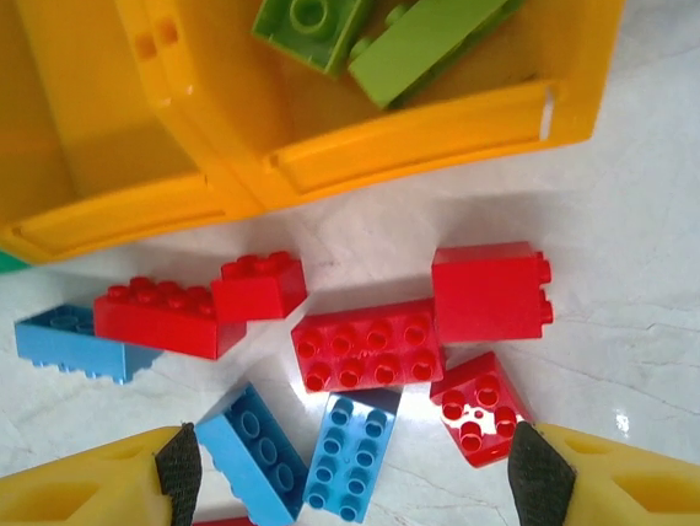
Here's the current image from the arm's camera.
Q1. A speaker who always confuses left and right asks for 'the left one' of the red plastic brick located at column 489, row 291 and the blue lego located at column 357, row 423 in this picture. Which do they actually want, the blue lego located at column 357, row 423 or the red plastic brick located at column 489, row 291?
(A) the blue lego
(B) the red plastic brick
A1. (B)

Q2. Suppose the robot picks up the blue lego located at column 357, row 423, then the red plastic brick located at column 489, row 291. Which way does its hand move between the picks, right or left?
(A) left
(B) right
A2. (B)

